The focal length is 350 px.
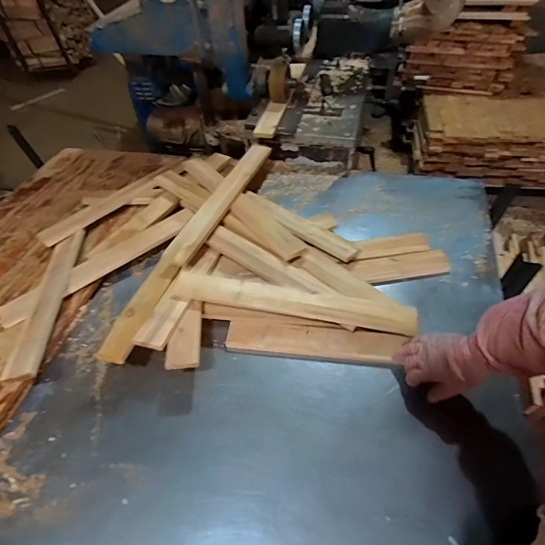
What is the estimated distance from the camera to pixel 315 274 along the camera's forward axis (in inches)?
30.97

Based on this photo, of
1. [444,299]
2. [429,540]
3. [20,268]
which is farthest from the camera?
[20,268]

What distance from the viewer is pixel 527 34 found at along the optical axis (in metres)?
1.48

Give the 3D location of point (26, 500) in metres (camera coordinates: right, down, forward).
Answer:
(-0.401, 0.373, 0.580)

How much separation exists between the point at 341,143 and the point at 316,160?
0.324ft

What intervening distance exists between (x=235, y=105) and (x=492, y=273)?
100.7cm

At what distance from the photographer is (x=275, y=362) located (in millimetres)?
708

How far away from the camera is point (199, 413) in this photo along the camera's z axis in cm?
65.8

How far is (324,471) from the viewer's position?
1.923ft

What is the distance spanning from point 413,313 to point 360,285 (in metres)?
0.12

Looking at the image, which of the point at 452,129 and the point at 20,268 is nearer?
the point at 20,268

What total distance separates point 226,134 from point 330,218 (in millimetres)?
474

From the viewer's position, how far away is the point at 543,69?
1621 millimetres

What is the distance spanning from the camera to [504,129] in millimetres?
1485

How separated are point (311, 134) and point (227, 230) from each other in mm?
414

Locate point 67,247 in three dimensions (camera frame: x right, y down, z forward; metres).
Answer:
(-0.514, -0.064, 0.891)

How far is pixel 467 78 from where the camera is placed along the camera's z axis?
163.5 centimetres

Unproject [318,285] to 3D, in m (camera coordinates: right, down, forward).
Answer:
(0.097, 0.027, 0.756)

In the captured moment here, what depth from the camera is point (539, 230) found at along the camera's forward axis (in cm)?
165.9

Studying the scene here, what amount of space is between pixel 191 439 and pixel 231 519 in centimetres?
14.2

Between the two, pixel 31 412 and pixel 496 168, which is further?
pixel 496 168

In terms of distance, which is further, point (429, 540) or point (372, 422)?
point (372, 422)

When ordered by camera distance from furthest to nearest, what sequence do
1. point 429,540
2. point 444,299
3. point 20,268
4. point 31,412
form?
point 20,268
point 444,299
point 31,412
point 429,540
